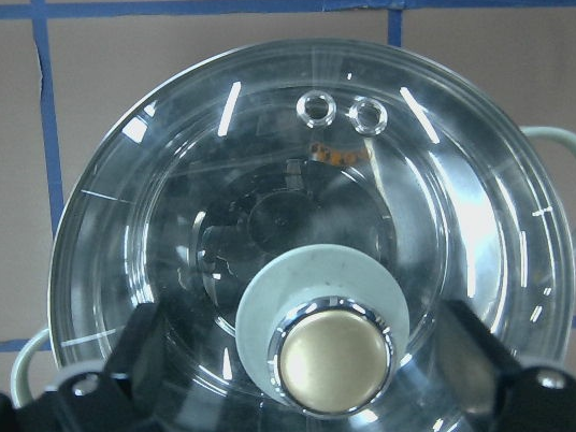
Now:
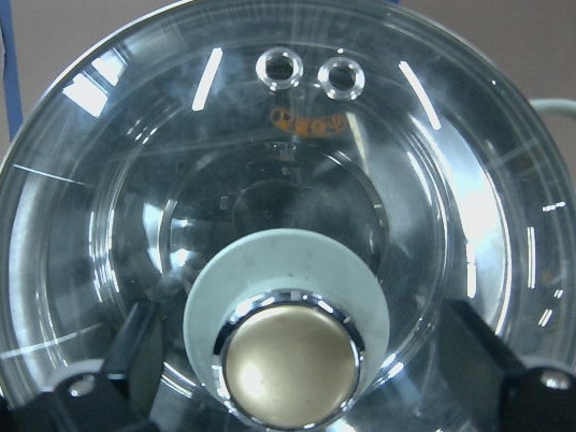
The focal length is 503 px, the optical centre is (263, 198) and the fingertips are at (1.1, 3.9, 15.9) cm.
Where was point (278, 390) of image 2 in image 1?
[323, 381]
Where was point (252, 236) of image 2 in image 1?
[294, 251]
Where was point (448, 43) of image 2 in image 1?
[455, 83]
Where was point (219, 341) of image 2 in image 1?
[273, 342]
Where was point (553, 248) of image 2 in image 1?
[543, 250]
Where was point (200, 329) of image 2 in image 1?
[249, 331]
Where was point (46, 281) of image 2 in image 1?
[101, 290]
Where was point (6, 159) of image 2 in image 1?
[77, 185]
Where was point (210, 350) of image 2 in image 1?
[263, 350]
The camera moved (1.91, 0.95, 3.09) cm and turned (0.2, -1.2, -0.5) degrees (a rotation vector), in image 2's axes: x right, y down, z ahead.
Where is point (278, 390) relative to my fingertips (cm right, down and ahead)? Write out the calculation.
In image 1: (323, 381)
Lens distortion: small
Without the rotation = (323, 381) rotated by (-0.2, 1.2, 0.5) degrees = (332, 384)
Disparity in x = 332 - 278 = 54 px
Pixels from centre = 332 - 263 = 69 px
Depth = (focal length * move right - pixels from centre * move ahead) / disparity = (503 * 1.91 - 69 * 3.09) / 54 = (960.73 - 213.21) / 54 = 747.52 / 54 = 13.8 cm
Right of the camera = (x - centre x) * depth / focal length = (278 - 263) * 13.8 / 503 = 0.4 cm
Down from the camera = (y - centre y) * depth / focal length = (390 - 198) * 13.8 / 503 = 5.3 cm
Offset = (right, down, depth) - fingertips = (0.4, 5.3, 13.8) - (1.1, 3.9, 15.9) = (-0.7, 1.4, -2.1) cm
Between the fingers? yes
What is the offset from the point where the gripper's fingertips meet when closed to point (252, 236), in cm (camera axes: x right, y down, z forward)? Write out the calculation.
In image 1: (294, 251)
Lens distortion: small
Without the rotation = (294, 251) rotated by (-0.2, 1.2, 0.5) degrees = (304, 253)
Disparity in x = 304 - 252 = 52 px
Pixels from centre = 304 - 263 = 41 px
Depth = (focal length * move right - pixels from centre * move ahead) / disparity = (503 * 1.91 - 41 * 3.09) / 52 = (960.73 - 126.69) / 52 = 834.04 / 52 = 16.0 cm
Right of the camera = (x - centre x) * depth / focal length = (252 - 263) * 16.0 / 503 = -0.3 cm
Down from the camera = (y - centre y) * depth / focal length = (236 - 198) * 16.0 / 503 = 1.2 cm
Offset = (right, down, depth) - fingertips = (-0.3, 1.2, 16.0) - (1.1, 3.9, 15.9) = (-1.4, -2.7, 0.1) cm
Between the fingers? no
